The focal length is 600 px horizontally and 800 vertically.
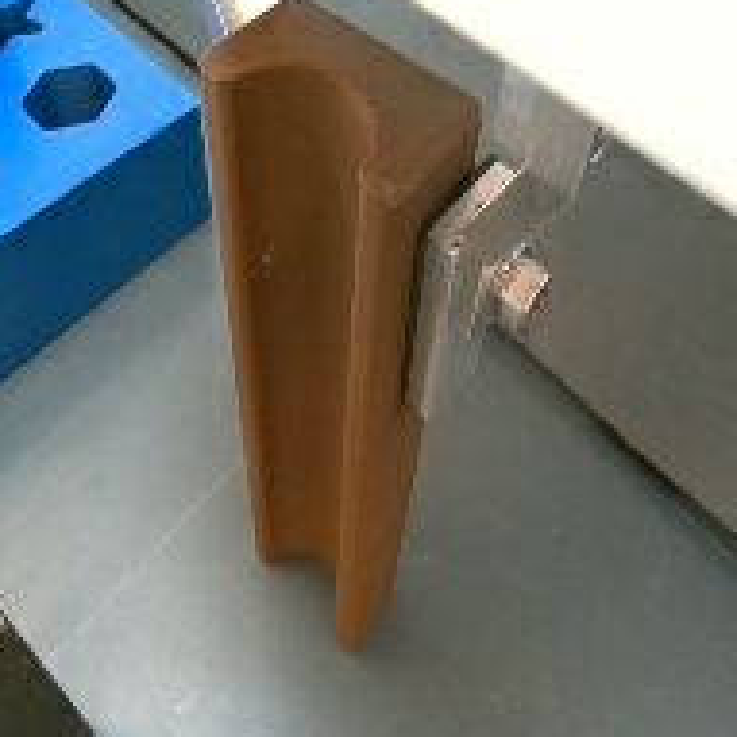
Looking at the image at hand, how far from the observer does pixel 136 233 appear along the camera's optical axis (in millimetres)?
283

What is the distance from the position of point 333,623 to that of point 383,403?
4.19 inches

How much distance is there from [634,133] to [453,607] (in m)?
0.172

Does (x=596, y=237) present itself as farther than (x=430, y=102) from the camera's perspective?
Yes

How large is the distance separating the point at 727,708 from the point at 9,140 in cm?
33.2

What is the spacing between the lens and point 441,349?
0.121 metres

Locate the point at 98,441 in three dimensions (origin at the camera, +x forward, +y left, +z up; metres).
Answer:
(0.245, 0.114, -0.023)

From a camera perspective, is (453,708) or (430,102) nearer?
(430,102)

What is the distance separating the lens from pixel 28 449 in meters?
0.241

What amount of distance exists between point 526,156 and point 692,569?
186 millimetres

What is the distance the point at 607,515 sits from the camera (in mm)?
248

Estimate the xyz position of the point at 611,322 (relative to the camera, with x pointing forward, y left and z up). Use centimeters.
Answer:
(26.0, -10.1, 1.4)

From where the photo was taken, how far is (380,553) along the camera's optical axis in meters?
0.182

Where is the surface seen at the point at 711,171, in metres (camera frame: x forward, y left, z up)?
(0.071, -0.039, 0.017)

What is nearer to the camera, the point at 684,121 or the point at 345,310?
the point at 684,121

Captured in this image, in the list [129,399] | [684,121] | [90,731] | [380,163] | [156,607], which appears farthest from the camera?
[129,399]

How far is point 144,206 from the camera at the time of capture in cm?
28.0

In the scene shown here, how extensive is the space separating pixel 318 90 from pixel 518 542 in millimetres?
168

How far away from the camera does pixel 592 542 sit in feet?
0.792

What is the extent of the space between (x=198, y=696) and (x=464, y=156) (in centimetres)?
16.2

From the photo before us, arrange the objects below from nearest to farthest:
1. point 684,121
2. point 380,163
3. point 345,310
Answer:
point 684,121
point 380,163
point 345,310

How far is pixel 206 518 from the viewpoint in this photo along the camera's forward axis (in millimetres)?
233

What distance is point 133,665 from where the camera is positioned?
20.3 centimetres
